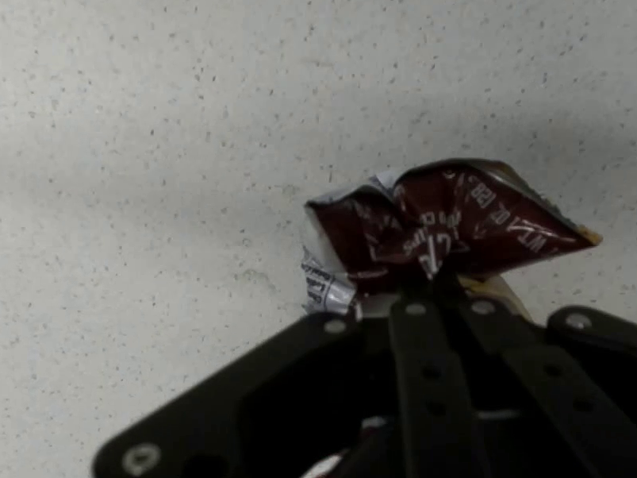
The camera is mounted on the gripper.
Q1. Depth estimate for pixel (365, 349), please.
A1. 123 mm

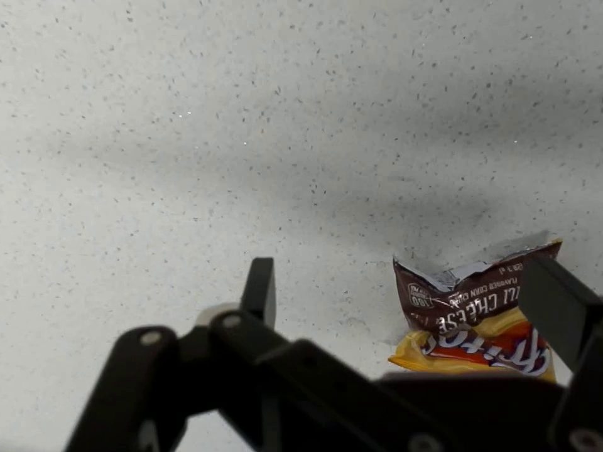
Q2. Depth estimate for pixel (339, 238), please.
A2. 333 mm

